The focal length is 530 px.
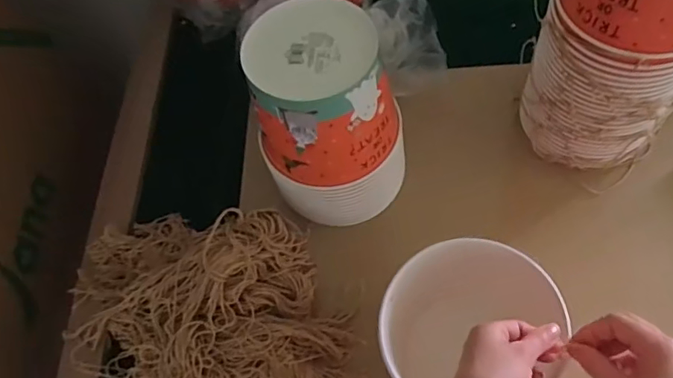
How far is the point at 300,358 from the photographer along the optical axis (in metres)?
0.572

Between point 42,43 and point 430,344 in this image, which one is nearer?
point 430,344

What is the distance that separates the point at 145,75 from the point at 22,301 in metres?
0.348

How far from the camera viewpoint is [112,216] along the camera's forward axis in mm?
685

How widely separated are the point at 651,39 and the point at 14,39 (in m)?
0.797

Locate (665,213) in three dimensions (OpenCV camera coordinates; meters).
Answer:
(0.377, 0.028, 0.580)

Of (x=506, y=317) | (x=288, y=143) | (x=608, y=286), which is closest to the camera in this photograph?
(x=506, y=317)

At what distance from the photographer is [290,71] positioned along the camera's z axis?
19.84 inches

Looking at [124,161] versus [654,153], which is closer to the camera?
[654,153]

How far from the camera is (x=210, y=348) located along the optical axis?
1.819ft

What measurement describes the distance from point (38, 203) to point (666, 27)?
785 mm

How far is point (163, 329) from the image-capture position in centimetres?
56.8

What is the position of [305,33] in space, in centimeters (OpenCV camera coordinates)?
(-2.9, -15.2, 52.5)

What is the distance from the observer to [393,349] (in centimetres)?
46.0

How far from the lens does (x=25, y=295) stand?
0.741 metres

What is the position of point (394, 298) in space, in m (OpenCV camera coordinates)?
(0.053, 0.099, 0.473)

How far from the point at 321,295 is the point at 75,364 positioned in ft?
0.935

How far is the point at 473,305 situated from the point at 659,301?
24.0 cm

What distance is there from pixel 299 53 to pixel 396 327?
270 millimetres

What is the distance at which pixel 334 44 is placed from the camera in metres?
0.512

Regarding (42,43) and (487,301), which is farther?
(42,43)

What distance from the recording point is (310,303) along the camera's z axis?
59.4cm

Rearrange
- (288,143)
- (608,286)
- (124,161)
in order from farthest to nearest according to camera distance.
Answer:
(124,161)
(608,286)
(288,143)
